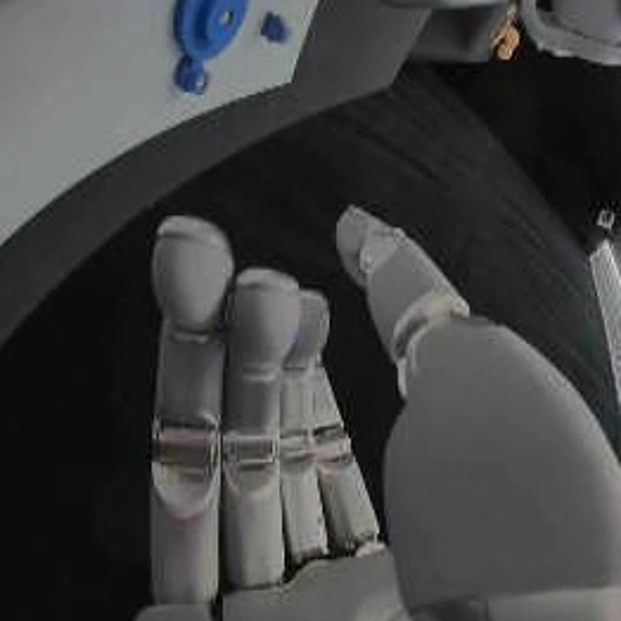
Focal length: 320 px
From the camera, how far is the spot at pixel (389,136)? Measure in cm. About 141.1cm.
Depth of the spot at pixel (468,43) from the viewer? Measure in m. About 1.064m.
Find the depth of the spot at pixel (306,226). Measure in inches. About 38.3in.
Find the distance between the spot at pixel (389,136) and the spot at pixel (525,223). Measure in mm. About 991mm.
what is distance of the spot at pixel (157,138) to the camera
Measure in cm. About 24.5cm.
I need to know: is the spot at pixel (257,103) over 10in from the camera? Yes.
